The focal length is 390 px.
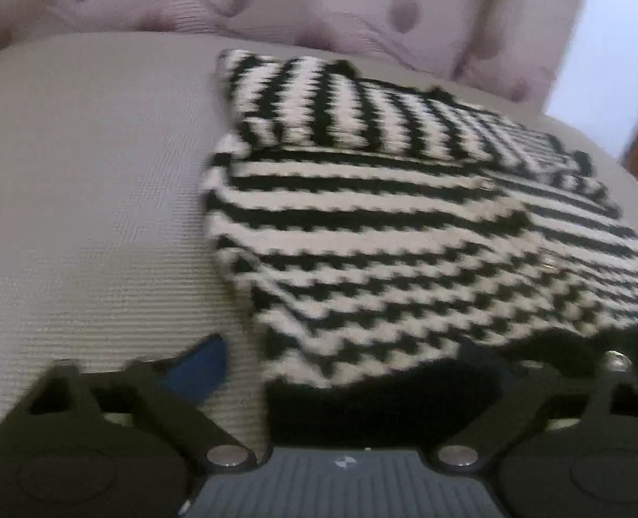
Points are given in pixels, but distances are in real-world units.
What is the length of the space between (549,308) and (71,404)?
0.764 ft

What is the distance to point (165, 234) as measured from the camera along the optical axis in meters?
0.209

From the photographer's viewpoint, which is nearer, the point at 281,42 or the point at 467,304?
the point at 467,304

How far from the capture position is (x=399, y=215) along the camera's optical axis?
241 millimetres

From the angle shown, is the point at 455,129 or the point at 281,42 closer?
the point at 455,129

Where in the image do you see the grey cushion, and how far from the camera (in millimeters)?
(59,213), 201 millimeters

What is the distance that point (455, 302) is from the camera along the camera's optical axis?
19.4cm

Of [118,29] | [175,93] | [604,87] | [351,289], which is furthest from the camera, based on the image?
[604,87]

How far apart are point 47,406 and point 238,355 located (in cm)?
9.5

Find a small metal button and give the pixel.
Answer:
(617, 359)

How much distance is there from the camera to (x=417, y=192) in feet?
0.878

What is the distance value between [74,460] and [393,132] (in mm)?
307

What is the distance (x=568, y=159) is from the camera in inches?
15.53

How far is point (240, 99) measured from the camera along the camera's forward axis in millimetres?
293

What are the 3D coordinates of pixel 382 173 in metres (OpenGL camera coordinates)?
(0.046, 0.062, -0.277)

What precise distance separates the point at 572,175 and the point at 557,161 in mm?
24

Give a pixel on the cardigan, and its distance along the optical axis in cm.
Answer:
(402, 234), 22.8 cm

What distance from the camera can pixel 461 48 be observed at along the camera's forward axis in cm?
59.1

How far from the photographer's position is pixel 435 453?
6.0 centimetres

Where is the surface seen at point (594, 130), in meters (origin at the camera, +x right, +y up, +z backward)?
(0.646, 0.300, -0.722)
